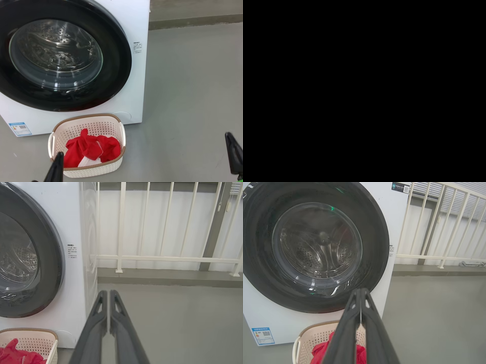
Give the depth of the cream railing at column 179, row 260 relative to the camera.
Estimated at 134 cm.
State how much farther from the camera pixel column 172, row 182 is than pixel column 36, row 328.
Just about 60 cm.
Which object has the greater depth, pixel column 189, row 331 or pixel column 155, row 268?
Pixel column 155, row 268 lies farther out.
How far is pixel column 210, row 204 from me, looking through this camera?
Depth: 130 cm.
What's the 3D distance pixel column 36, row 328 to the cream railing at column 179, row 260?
Somewhere around 122 cm.
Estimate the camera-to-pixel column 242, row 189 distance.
It's about 120 cm away.
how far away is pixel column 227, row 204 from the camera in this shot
About 132 cm from the camera.
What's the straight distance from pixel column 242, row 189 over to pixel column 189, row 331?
Estimated: 123 cm.
